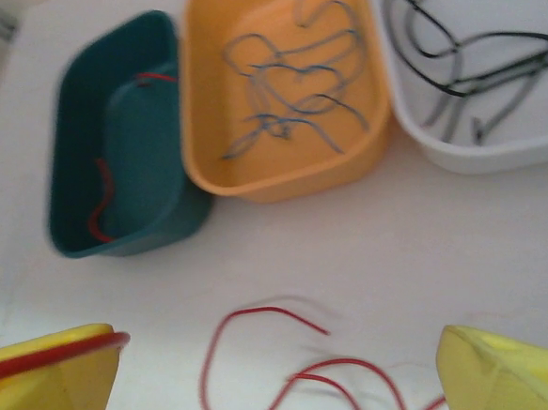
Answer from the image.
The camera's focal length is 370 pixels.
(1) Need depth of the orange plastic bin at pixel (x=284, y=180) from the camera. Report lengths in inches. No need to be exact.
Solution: It's about 10 inches away.
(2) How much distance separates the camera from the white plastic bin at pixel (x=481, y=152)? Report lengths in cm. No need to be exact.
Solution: Maybe 21 centimetres.
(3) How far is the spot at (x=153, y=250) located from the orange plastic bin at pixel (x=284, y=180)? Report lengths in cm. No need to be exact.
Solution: Roughly 18 centimetres in a straight line.
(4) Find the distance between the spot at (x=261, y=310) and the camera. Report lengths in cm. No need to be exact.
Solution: I'd say 30 centimetres.
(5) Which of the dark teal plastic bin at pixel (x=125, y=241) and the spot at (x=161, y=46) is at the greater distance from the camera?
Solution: The spot at (x=161, y=46) is more distant.
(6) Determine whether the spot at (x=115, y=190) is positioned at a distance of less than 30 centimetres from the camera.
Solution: No
